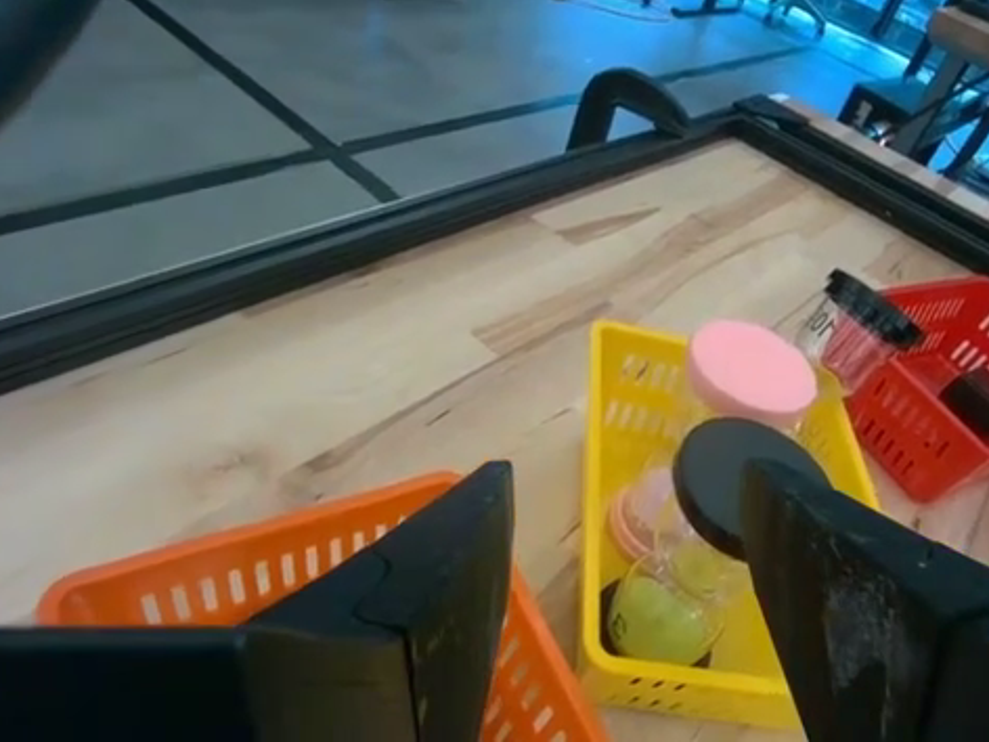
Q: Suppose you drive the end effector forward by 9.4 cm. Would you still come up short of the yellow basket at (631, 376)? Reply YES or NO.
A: YES.
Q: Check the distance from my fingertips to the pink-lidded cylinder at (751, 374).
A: 12.1 cm.
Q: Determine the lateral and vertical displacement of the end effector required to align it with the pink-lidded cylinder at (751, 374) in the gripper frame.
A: 4.7 cm to the right and 2.0 cm down.
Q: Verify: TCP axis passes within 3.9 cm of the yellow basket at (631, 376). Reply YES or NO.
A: NO.
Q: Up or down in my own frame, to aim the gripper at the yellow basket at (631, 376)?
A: Down.
